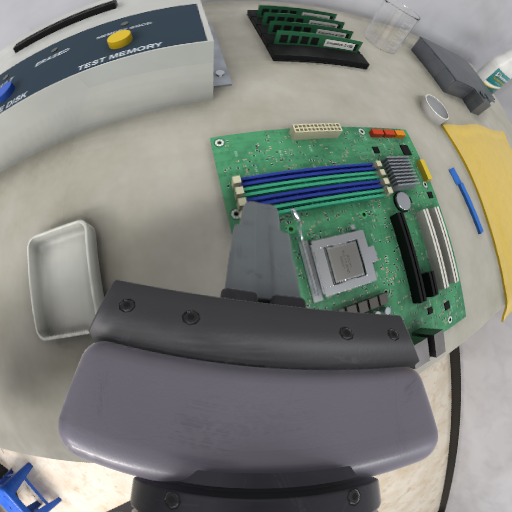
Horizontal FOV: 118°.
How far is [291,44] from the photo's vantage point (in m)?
0.242

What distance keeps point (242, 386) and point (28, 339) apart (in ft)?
0.791

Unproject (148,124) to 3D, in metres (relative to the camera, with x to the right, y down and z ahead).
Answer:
(-0.106, -0.130, 0.206)

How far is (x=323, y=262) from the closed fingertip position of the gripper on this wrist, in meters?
0.073

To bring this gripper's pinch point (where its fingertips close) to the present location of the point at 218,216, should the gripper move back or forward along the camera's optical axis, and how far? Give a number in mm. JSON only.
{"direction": "forward", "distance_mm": 47}

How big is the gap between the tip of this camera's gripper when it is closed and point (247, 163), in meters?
0.082

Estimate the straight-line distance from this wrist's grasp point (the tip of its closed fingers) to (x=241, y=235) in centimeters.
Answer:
4.3

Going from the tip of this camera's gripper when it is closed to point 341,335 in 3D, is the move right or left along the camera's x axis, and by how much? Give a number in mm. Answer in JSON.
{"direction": "right", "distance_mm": 23}

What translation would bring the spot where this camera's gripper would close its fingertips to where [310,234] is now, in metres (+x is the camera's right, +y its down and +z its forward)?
(0.045, 0.003, 0.051)

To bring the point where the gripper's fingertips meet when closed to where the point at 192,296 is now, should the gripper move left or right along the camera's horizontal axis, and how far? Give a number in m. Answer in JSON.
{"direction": "left", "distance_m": 0.018}

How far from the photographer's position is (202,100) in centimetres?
21.6

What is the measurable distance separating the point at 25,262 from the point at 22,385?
124 mm

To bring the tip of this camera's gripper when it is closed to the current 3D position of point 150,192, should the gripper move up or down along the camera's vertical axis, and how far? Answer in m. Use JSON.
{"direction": "up", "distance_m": 0.034}

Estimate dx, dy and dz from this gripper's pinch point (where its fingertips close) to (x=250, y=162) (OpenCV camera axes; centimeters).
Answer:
(-0.5, -6.2, 5.5)

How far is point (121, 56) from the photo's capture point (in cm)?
13.4

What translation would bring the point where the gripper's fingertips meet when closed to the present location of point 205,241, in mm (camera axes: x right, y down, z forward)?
(-41, 9, 42)

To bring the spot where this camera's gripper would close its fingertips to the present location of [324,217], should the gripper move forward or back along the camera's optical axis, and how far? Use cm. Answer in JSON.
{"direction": "forward", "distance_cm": 5.6}

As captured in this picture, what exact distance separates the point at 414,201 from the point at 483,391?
1.485 metres

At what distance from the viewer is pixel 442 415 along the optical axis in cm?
102.3

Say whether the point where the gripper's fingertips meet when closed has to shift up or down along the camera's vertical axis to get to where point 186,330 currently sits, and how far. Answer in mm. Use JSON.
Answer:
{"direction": "down", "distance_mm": 39}
